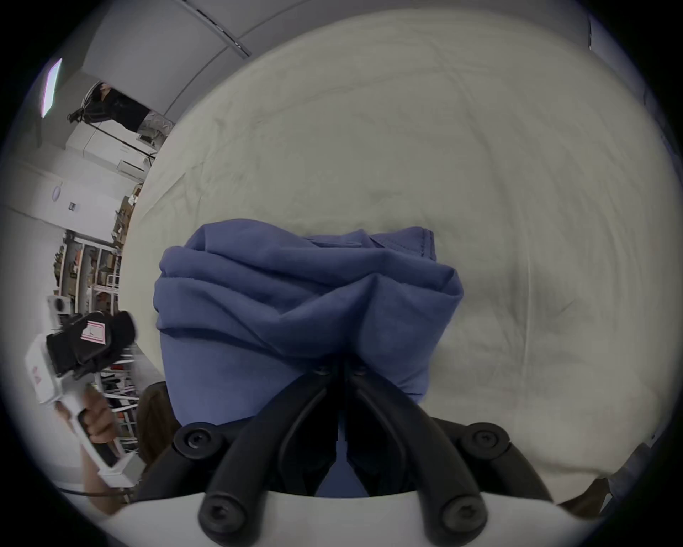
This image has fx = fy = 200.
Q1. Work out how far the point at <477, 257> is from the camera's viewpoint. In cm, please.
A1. 9.1 centimeters.

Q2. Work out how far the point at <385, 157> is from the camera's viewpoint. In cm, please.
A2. 11.3 centimeters.

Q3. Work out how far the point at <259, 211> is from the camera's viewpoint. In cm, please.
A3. 15.0 centimeters.

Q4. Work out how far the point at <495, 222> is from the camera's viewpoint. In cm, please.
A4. 8.4 centimeters.

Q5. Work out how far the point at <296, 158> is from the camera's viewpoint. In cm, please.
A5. 14.4 centimeters.

